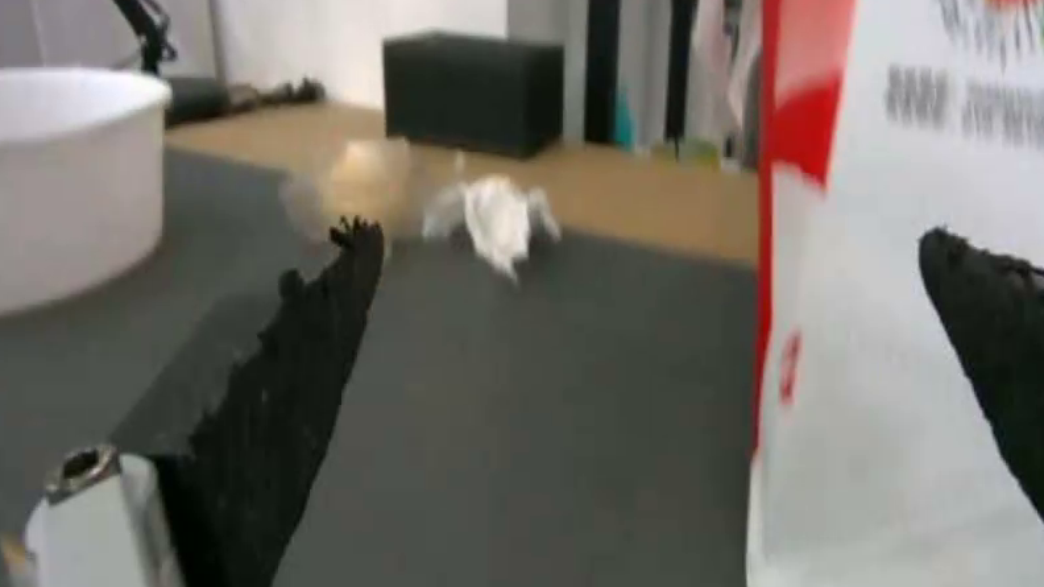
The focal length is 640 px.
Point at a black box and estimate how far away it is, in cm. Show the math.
Position in the image: (473, 92)
Opposite edges: (385, 85), (561, 102)
Span in pixels = √((561 - 385)² + (102 - 85)²) = 177 px
Physical span ≈ 22.2 cm
Distance = focal length × physical span / span in pixels = 640 × 22.2 / 177 = 80.3 cm
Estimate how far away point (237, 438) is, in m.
0.077
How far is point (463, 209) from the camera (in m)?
0.554
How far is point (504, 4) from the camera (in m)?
0.874
